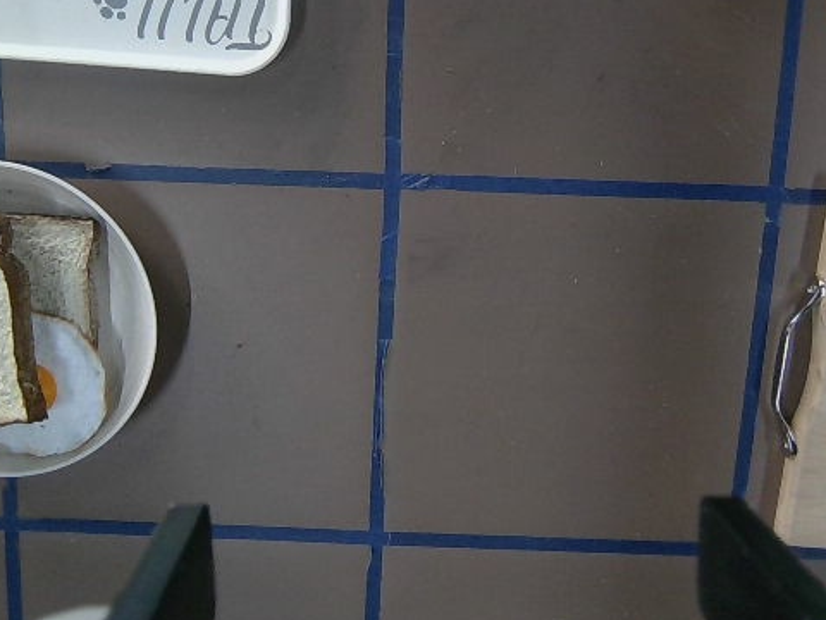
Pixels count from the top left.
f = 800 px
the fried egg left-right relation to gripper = Left
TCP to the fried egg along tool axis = 327 mm
